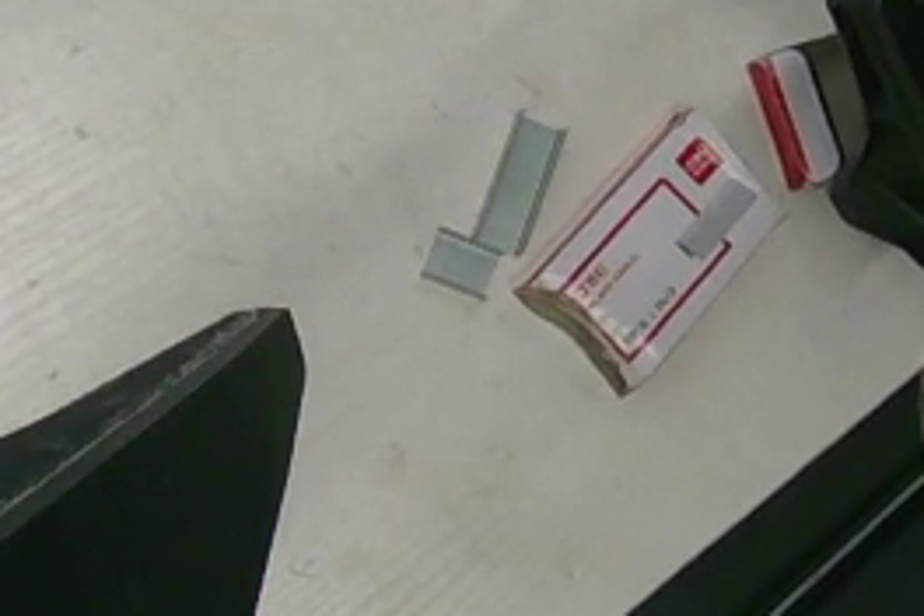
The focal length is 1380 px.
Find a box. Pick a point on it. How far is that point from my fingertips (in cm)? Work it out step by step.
Where the fingertips would meet: pixel (604, 356), depth ≈ 14.9 cm
Box: pixel (645, 253), depth ≈ 35.5 cm
Forward = object depth - fingertip depth = 35.5 - 14.9 = 20.6 cm
Right of the fingertips ≈ 0.4 cm
Down from the fingertips ≈ -0.3 cm
Distance = √(forward² + right² + down²) = √(20.6² + 0.4² + (-0.3)²) = 20.6 cm
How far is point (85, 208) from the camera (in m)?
0.32
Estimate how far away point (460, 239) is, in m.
0.35
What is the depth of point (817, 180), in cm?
37.5
